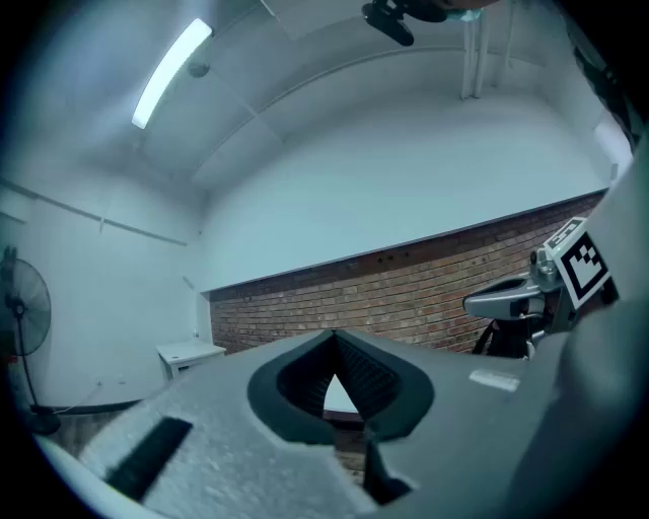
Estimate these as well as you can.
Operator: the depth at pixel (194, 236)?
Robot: 191.7 cm
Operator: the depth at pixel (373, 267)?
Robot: 108.1 cm
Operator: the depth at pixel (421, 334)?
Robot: 85.9 cm
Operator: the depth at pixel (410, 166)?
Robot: 97.5 cm
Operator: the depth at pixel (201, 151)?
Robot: 153.1 cm
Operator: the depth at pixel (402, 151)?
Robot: 102.1 cm
